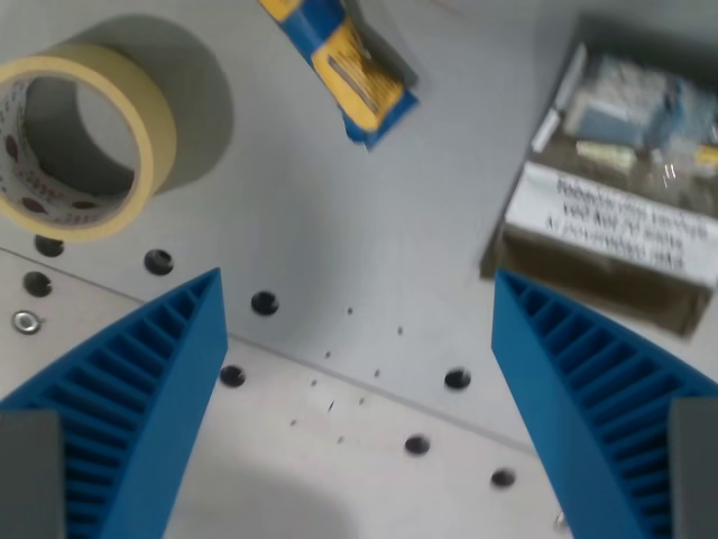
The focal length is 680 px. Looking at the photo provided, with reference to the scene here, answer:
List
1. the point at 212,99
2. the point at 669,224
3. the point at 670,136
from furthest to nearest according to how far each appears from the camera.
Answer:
1. the point at 669,224
2. the point at 212,99
3. the point at 670,136

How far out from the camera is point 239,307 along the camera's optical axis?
1.439ft

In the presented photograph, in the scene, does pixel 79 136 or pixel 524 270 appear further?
pixel 524 270

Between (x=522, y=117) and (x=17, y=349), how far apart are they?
1.159ft

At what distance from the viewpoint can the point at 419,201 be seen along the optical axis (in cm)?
40.8

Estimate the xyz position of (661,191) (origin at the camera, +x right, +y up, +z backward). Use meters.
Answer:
(0.173, 0.049, -0.396)

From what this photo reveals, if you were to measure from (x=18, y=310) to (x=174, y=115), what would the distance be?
0.17 m

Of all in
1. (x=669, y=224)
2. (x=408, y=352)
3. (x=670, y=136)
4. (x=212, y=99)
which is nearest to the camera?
(x=670, y=136)

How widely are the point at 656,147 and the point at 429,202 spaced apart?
0.417 feet

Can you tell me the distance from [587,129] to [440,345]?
0.541ft

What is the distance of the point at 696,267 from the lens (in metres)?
0.42

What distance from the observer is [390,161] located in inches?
15.64

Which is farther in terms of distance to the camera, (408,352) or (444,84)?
(408,352)

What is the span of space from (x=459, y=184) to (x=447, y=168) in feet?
0.04

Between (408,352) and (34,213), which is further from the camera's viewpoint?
(408,352)

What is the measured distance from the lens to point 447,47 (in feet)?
1.22

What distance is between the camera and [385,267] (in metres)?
0.43

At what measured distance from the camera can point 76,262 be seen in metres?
0.43

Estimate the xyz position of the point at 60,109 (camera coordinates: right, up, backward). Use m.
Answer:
(-0.170, 0.094, -0.385)

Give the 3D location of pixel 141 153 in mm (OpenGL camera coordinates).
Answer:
(-112, 63, -346)

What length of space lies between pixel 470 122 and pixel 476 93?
0.02m

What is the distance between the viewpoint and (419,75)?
0.38 m

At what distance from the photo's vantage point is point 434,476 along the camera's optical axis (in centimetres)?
49.5
